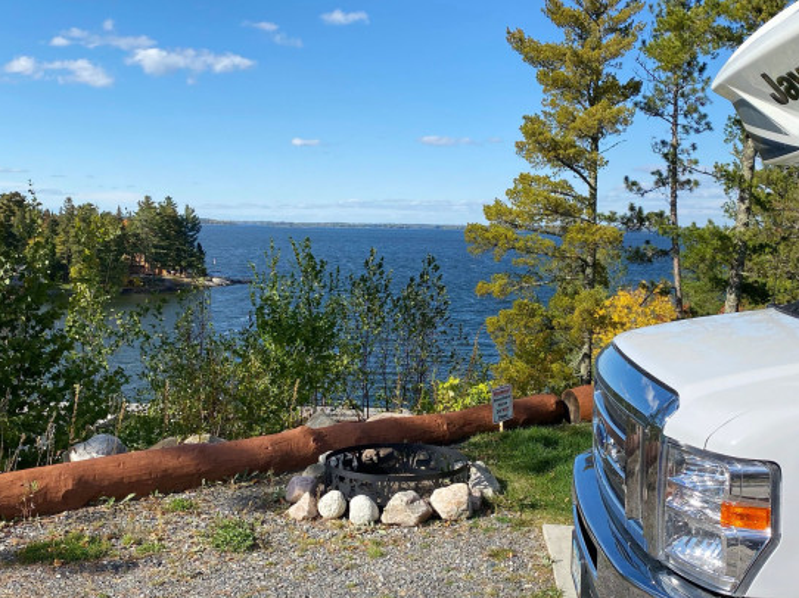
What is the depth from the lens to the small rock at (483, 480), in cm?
600.4
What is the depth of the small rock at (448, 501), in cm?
553.5
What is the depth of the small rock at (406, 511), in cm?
543.0
